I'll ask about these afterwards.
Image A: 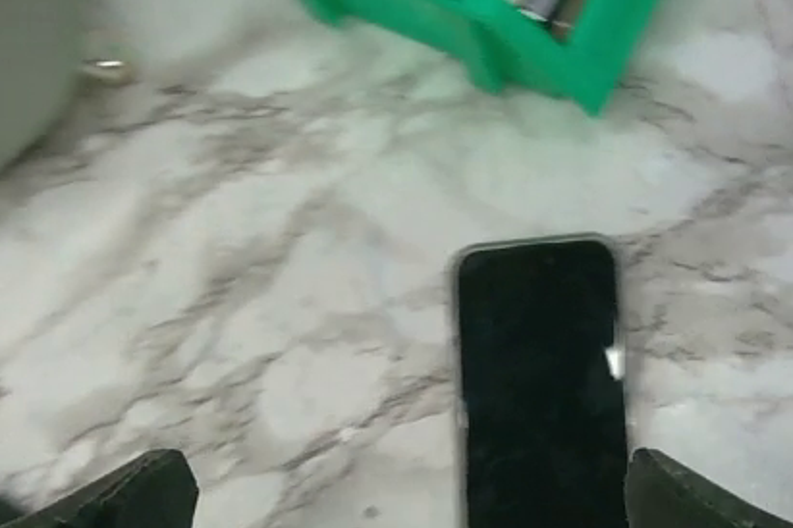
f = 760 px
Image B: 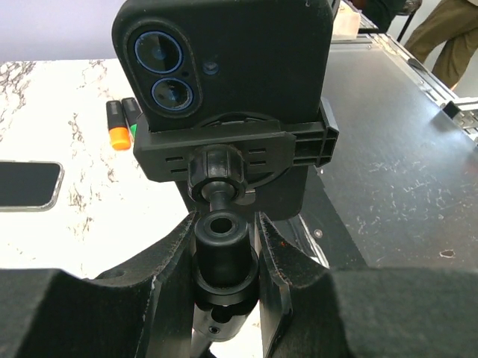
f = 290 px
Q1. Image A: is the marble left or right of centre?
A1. left

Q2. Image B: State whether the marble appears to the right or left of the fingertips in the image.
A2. left

